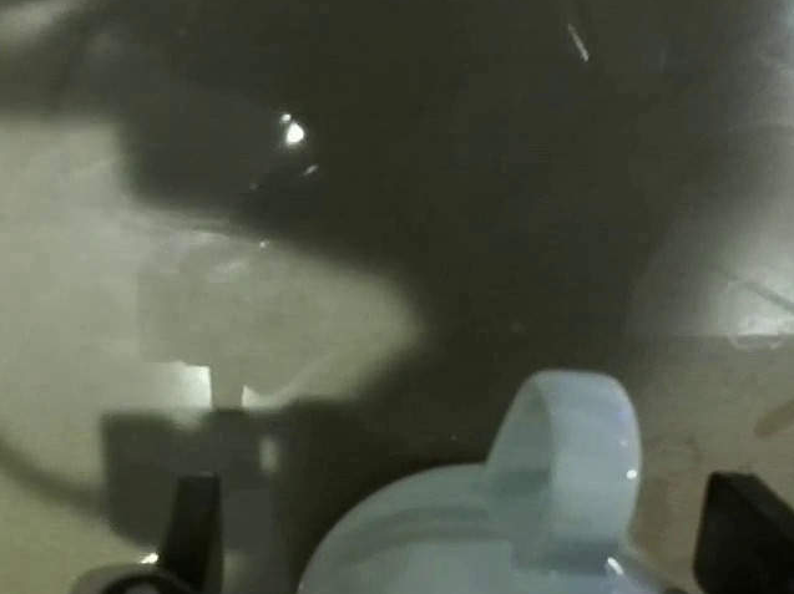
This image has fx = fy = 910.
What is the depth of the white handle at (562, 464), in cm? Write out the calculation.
Physical size ≈ 3.1 cm
Endpoints: (562, 371), (562, 569)
Size in pixels = 569 - 371 = 198 px
Distance from the camera = focal length * physical size / size in pixels = 910 * 3.1 / 198 = 14.2 cm
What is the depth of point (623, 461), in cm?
13.6
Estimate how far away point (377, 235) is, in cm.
18.0
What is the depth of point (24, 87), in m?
0.170
